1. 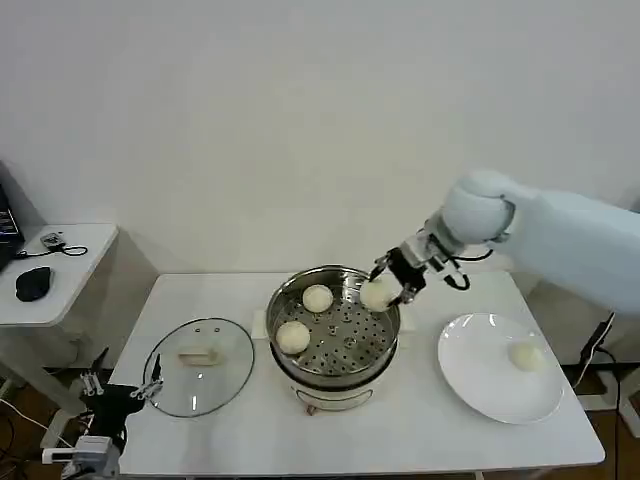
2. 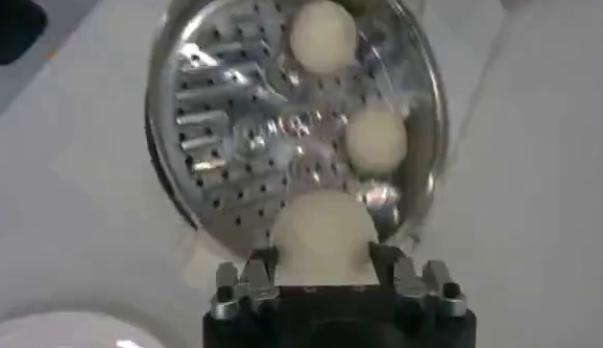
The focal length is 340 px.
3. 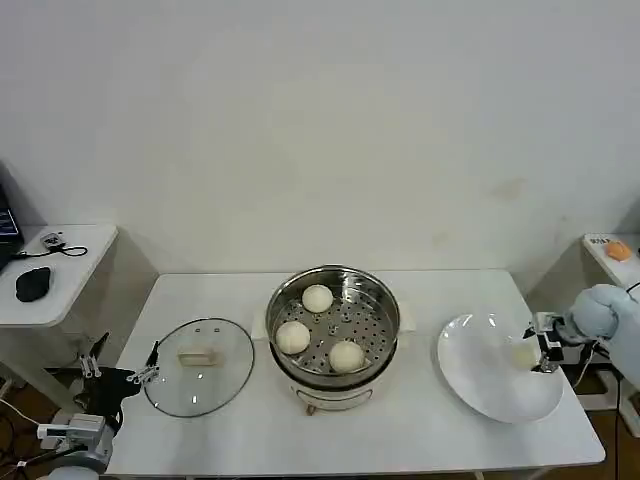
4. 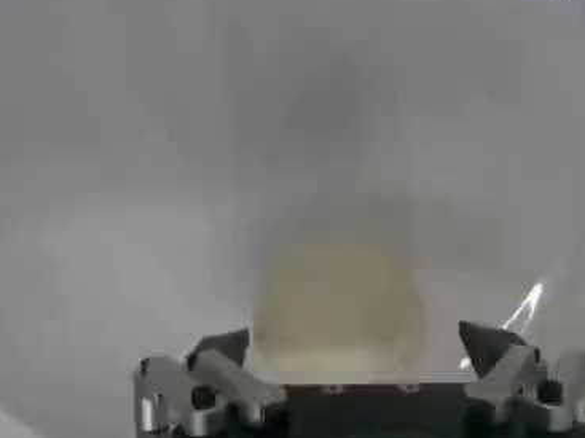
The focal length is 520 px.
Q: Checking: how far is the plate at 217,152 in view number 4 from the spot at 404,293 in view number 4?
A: Looks like 11.4 cm.
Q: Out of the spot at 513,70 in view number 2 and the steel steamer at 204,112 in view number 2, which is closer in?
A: The steel steamer at 204,112 in view number 2 is closer.
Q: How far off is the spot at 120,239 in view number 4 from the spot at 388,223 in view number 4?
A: They're about 12.3 cm apart.
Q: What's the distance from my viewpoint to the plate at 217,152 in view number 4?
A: Around 23.5 cm.
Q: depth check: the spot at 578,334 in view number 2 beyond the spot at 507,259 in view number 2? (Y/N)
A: N
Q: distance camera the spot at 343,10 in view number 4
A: The camera is 23.8 cm from the spot at 343,10 in view number 4.
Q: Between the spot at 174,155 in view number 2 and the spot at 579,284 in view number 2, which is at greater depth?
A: It's the spot at 579,284 in view number 2.
